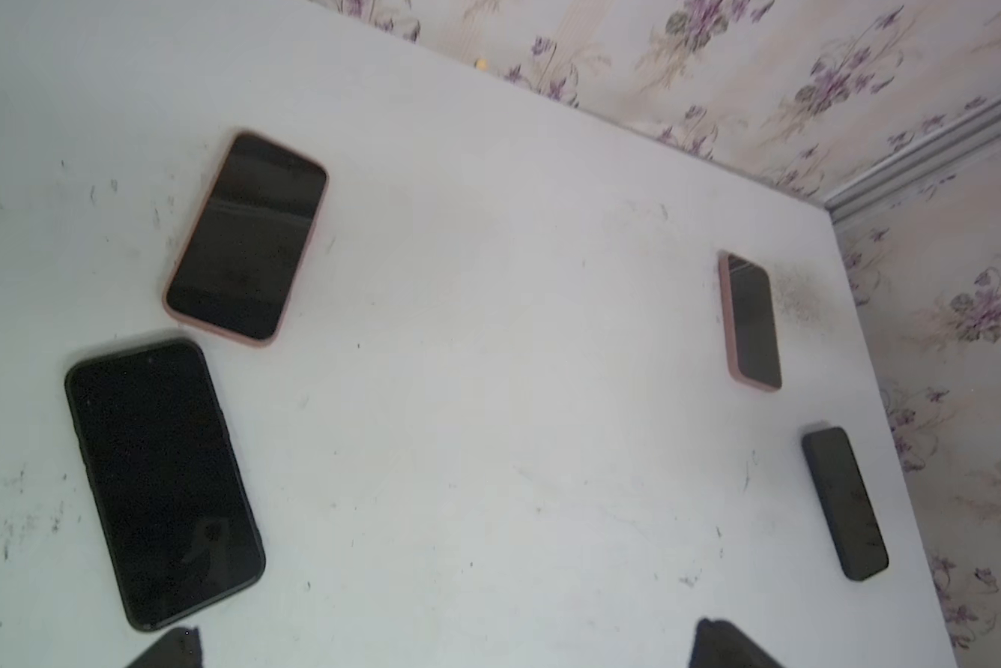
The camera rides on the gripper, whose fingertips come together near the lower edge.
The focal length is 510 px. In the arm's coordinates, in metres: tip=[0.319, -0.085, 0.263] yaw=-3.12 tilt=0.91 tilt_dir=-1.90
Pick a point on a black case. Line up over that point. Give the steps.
Black case: at (162, 482)
Going straight down, the gripper lands at: (286, 599)
Offset right in the picture ≈ -0.078 m
Offset up in the picture ≈ 0.061 m
Picture right, in the arm's axes = (cos(yaw), sin(yaw)) = (cos(-3.12), sin(-3.12)) = (-1.000, -0.022)
Picture up, in the arm's axes = (-sin(yaw), cos(yaw)) = (0.022, -1.000)
Move = offset right * picture right + offset up * picture up = -0.078 * (-1.000, -0.022) + 0.061 * (0.022, -1.000) = (0.079, -0.059) m
Goal = tip + move = (0.319, -0.085) + (0.079, -0.059) = (0.398, -0.144) m
Length of the move = sqrt(0.079^2 + (-0.059)^2) = 0.099 m
Lined up already (within 0.02 m)? 0.099 >= 0.02, so no
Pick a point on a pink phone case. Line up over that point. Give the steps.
Pink phone case: at (248, 237)
Going straight down, the gripper lands at: (286, 599)
Offset right in the picture ≈ -0.051 m
Offset up in the picture ≈ 0.222 m
Picture right, in the arm's axes = (cos(yaw), sin(yaw)) = (cos(-3.12), sin(-3.12)) = (-1.000, -0.022)
Picture up, in the arm's axes = (-sin(yaw), cos(yaw)) = (0.022, -1.000)
Move = offset right * picture right + offset up * picture up = -0.051 * (-1.000, -0.022) + 0.222 * (0.022, -1.000) = (0.056, -0.221) m
Goal = tip + move = (0.319, -0.085) + (0.056, -0.221) = (0.375, -0.306) m
Length of the move = sqrt(0.056^2 + (-0.221)^2) = 0.228 m
Lined up already (within 0.02 m)? 0.228 >= 0.02, so no
